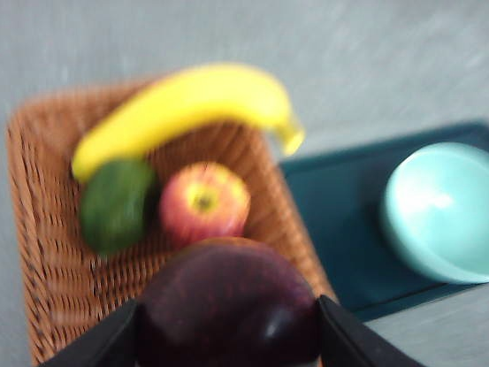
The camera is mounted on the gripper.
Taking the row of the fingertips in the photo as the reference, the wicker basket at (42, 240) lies above it.
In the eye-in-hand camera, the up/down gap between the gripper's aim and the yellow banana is 3.9 centimetres up.
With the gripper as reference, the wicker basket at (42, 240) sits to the left.
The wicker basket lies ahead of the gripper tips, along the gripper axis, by 16.0 centimetres.
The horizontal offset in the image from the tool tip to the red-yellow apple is 2.0 centimetres to the left.
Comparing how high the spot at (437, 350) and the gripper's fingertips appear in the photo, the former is lower.
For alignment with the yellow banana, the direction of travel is left.
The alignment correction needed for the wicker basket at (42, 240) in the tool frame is 13.6 centimetres to the left and 4.9 centimetres down.
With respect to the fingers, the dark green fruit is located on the left.
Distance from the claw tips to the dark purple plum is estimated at 2.5 centimetres.
